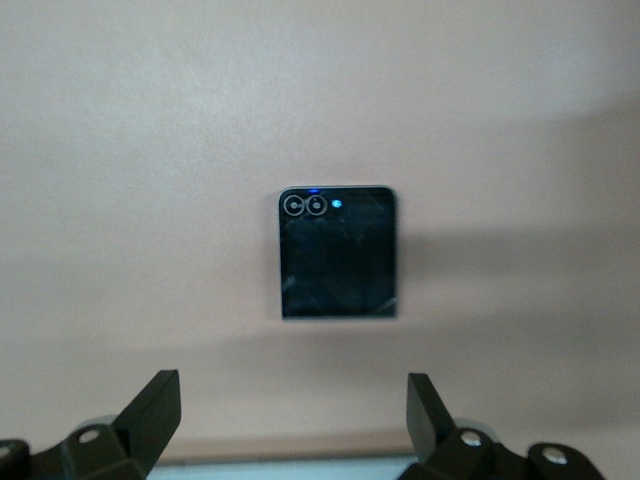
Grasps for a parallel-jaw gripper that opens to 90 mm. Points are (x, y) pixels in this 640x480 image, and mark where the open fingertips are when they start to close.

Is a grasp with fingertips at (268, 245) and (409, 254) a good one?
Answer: Yes

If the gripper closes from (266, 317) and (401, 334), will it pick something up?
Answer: No

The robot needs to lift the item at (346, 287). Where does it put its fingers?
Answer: [[266, 254], [410, 254]]

